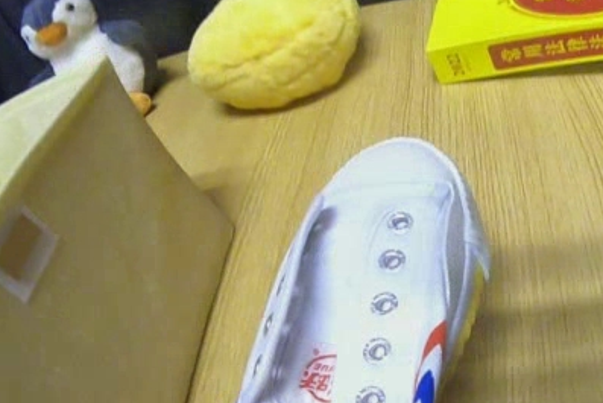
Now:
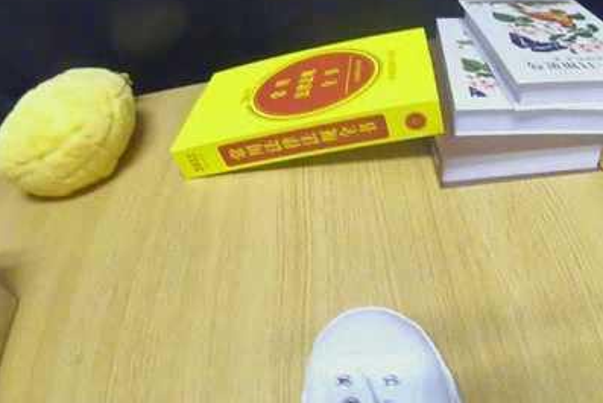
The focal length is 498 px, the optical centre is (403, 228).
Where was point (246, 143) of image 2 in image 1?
[524, 43]
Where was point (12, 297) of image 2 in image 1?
[228, 224]
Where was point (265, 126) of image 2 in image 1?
[543, 26]
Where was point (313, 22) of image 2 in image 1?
out of view
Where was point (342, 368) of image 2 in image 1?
out of view
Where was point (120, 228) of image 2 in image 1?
[368, 140]
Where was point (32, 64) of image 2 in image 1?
out of view
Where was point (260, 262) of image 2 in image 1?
[571, 173]
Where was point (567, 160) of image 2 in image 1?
out of view
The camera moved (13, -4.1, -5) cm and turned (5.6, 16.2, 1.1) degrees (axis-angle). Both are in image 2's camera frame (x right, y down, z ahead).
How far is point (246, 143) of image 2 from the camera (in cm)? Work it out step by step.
In image 1: (524, 43)
Lens distortion: too large to triangulate
Depth by eye ~ 43.6 cm
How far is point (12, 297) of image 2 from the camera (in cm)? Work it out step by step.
In image 1: (228, 224)
Lens distortion: too large to triangulate
Depth by eye ~ 34.8 cm
